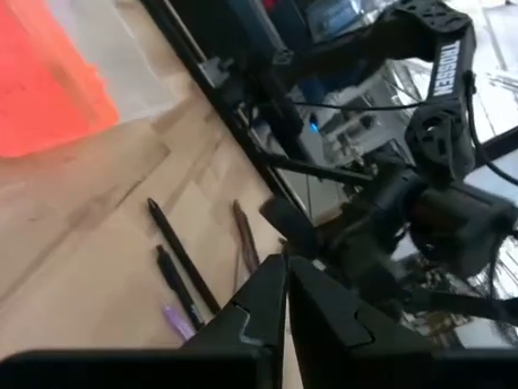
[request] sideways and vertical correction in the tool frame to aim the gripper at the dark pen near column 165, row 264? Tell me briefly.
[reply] Move 0.085 meters to the left and 0.096 meters down.
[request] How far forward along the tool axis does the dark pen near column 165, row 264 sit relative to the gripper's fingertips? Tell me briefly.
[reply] It's 0.177 meters.
